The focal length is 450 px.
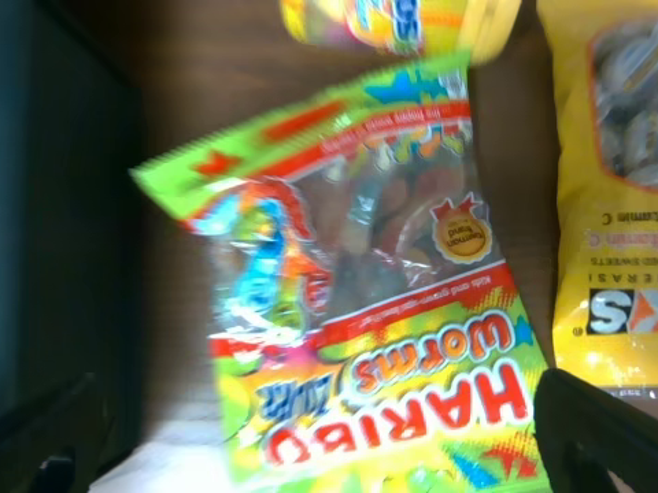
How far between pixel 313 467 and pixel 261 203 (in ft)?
0.366

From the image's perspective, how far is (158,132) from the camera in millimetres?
222

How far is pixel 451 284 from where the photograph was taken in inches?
7.26

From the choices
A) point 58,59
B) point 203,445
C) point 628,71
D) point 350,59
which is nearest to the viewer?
point 58,59

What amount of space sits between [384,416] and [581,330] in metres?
0.088

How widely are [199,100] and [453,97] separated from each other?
0.404 ft

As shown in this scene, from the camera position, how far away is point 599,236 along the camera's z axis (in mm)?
176

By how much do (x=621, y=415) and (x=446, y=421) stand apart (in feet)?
0.370

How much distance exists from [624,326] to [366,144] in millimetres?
126

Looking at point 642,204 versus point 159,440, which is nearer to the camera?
point 642,204

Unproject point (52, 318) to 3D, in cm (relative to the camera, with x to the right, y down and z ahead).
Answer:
(-9.3, 2.4, 14.6)

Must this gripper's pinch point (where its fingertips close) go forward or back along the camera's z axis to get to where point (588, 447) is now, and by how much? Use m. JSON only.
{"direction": "back", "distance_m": 0.017}

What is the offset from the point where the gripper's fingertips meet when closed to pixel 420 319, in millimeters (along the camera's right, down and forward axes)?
(40, -5, 86)

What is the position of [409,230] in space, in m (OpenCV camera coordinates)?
(0.033, -0.006, 0.184)

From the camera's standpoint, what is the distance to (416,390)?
17.7 centimetres

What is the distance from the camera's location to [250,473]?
0.615ft

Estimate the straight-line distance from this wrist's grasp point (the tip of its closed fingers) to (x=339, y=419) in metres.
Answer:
0.091

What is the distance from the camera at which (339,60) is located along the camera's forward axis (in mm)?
220

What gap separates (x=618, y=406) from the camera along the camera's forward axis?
7.7cm

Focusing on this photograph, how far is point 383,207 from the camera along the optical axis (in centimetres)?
18.3

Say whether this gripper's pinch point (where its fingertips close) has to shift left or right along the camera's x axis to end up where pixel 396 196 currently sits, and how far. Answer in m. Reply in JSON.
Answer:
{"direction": "right", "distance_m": 0.031}

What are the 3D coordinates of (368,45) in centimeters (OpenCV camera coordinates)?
(1.7, -8.6, 19.0)

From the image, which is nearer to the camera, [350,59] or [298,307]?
[298,307]

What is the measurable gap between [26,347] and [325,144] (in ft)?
0.418

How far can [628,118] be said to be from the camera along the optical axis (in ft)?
0.582

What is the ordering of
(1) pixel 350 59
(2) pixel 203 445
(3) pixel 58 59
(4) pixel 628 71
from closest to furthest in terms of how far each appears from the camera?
(3) pixel 58 59, (4) pixel 628 71, (2) pixel 203 445, (1) pixel 350 59
